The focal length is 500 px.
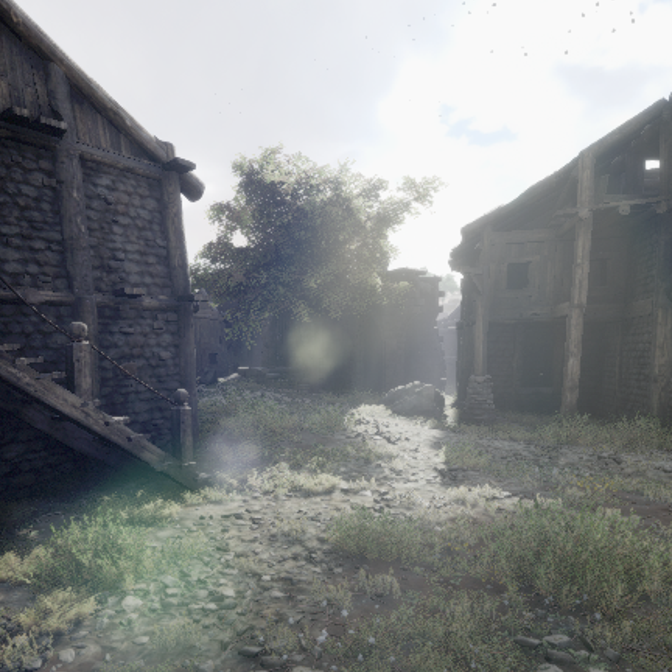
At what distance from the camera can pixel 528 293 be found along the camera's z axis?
750 inches

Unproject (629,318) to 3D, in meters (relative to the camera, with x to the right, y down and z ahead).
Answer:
(9.53, -0.43, 17.91)

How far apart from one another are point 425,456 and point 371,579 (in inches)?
273

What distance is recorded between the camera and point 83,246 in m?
9.41

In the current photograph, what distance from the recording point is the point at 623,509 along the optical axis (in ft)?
27.0

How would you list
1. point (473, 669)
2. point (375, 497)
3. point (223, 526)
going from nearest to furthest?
1. point (473, 669)
2. point (223, 526)
3. point (375, 497)

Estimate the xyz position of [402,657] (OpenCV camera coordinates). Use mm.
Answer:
(527, 2603, 3812)

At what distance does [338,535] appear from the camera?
240 inches

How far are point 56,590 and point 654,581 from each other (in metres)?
5.96

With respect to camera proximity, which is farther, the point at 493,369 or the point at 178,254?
the point at 493,369

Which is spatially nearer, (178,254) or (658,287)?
(178,254)

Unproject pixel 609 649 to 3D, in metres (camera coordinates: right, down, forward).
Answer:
(2.24, 2.61, 4.11)

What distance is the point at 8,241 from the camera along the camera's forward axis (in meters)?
8.41

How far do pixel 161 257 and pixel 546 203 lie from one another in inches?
614

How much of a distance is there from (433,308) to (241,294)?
11.6m

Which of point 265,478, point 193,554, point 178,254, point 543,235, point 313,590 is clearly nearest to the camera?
point 313,590

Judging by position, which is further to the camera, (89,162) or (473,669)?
(89,162)

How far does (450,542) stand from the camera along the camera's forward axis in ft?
21.6

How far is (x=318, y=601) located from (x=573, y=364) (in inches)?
546

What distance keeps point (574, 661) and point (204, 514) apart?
532 cm

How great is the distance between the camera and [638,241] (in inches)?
704

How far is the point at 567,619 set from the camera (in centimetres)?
468

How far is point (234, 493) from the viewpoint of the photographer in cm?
839
